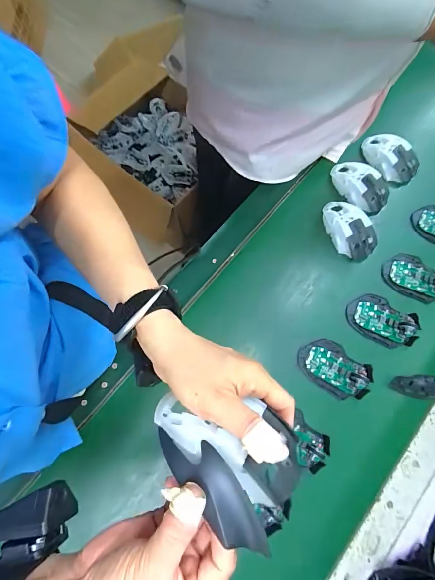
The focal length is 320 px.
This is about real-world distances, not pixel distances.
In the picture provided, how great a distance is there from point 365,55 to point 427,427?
1.758 feet

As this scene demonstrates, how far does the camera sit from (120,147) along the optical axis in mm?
1211

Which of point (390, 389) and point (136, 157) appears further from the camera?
point (136, 157)

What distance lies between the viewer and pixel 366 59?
1.300 feet

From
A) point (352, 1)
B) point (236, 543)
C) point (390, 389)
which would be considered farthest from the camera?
point (390, 389)

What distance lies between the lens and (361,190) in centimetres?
58.6

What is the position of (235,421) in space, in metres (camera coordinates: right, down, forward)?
(0.012, 0.091, 0.221)

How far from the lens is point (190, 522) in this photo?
198 mm

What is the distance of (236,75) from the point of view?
0.45 meters

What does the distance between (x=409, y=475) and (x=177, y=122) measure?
1.17 metres

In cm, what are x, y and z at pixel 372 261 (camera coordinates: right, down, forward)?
(27.5, -5.2, 56.9)

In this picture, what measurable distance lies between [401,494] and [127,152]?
4.139 feet

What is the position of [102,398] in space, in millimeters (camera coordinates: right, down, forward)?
(-179, 169, 497)

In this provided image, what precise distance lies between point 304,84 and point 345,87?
0.181ft

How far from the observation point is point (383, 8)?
0.957 feet

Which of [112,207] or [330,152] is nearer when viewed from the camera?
[112,207]

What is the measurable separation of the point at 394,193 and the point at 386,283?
0.634 ft

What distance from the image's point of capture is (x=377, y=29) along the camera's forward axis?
31.3 cm

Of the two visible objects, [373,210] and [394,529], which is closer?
[394,529]

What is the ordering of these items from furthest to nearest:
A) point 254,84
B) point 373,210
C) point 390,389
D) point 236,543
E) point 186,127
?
point 186,127
point 373,210
point 390,389
point 254,84
point 236,543

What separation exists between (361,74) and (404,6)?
0.13 m

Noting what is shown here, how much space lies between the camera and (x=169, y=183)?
3.733ft

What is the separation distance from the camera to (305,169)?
1.967ft
